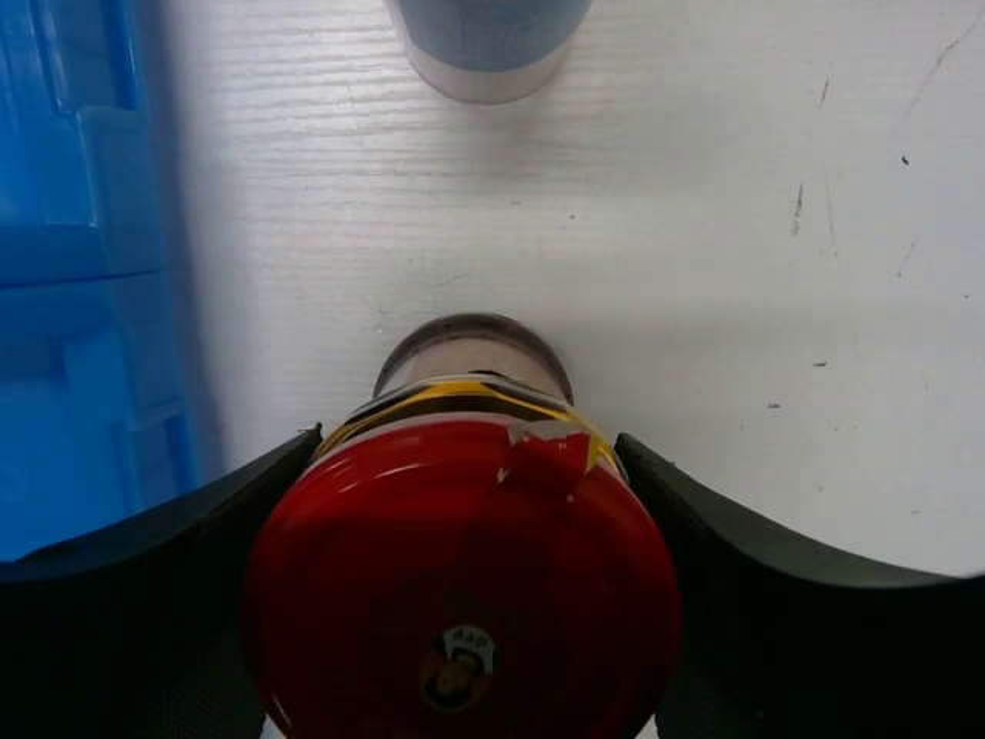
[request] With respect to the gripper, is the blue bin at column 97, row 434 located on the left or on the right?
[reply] That's left.
